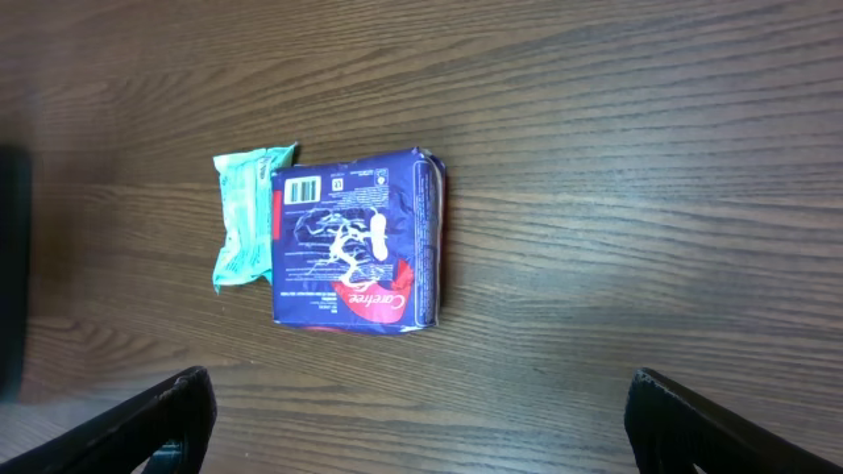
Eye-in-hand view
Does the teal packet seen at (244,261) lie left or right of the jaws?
Left
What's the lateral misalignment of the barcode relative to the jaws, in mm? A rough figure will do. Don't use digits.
Eighty-five millimetres to the left
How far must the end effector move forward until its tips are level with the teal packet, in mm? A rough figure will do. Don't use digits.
Two hundred forty-eight millimetres
